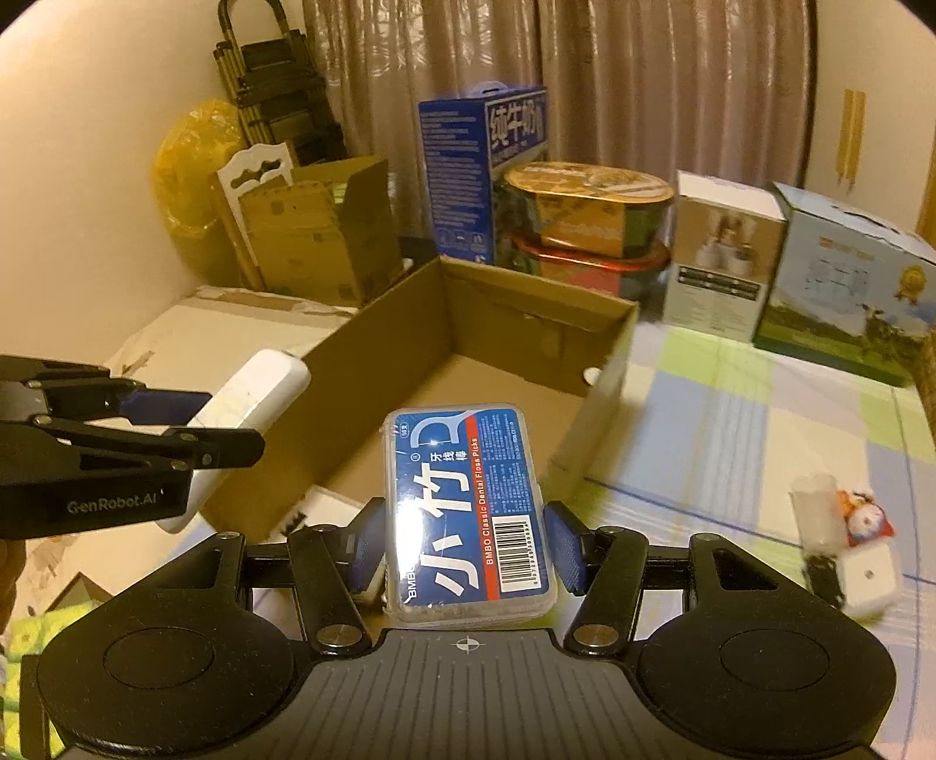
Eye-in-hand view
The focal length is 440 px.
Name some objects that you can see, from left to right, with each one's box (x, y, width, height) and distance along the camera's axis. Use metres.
white brown box: [13, 258, 625, 361]; 0.500 m
yellow plastic bag: [151, 99, 96, 140]; 1.038 m
open cardboard box: [202, 259, 436, 282]; 0.499 m
open cardboard box: [240, 156, 163, 150]; 1.086 m
white plastic container: [383, 405, 174, 223]; 0.124 m
blue milk carton box: [419, 84, 129, 181]; 0.452 m
round food container: [504, 161, 169, 98]; 0.433 m
round food container: [512, 233, 158, 67]; 0.488 m
white brown box: [663, 171, 123, 170]; 0.414 m
white plastic container: [790, 474, 59, 81]; 0.310 m

